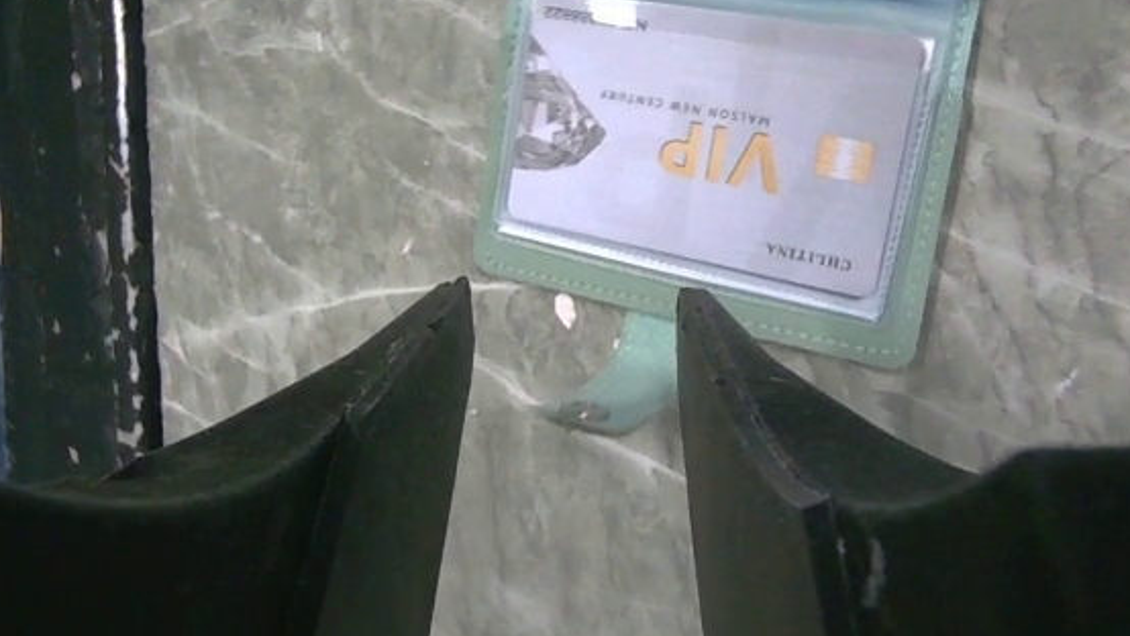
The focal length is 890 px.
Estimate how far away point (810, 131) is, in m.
0.189
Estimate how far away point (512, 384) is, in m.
0.222
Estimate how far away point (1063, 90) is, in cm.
17.4
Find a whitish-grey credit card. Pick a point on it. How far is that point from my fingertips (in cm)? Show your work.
Where the fingertips would meet: at (569, 307), depth ≈ 14.9 cm
Whitish-grey credit card: at (716, 123), depth ≈ 19.6 cm
Forward = object depth − fingertip depth = 19.6 − 14.9 = 4.7 cm
Right of the fingertips ≈ 3.1 cm
Down from the fingertips ≈ -3.5 cm
Distance = √(forward² + right² + down²) = √(4.7² + 3.1² + (-3.5)²) = 6.6 cm
